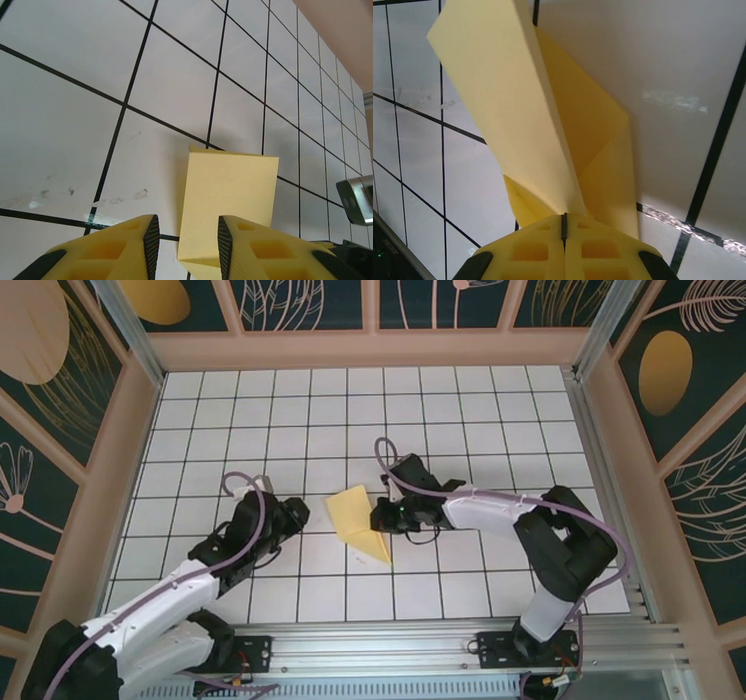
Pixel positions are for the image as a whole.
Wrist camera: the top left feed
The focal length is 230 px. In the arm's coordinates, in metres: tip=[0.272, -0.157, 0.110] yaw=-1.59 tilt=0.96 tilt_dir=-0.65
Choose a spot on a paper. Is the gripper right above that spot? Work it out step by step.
Paper: pixel (230, 197)
Where the gripper would land: (99, 215)
Offset right in the picture ≈ 0.104 m
Offset up in the picture ≈ 0.013 m
Picture right, in the arm's axes = (cos(yaw), sin(yaw)) = (cos(-1.59), sin(-1.59)) = (-0.019, -1.000)
Picture up, in the arm's axes = (-sin(yaw), cos(yaw)) = (1.000, -0.019)
Move = offset right × picture right + offset up × picture up = 0.104 × (-0.019, -1.000) + 0.013 × (1.000, -0.019) = (0.011, -0.104) m
Goal = tip + move = (0.272, -0.157) + (0.011, -0.104) = (0.283, -0.261) m
Length of the move = √(0.011² + (-0.104)²) = 0.105 m
Lined up (within 0.02 m)? 0.105 ≥ 0.02, so no
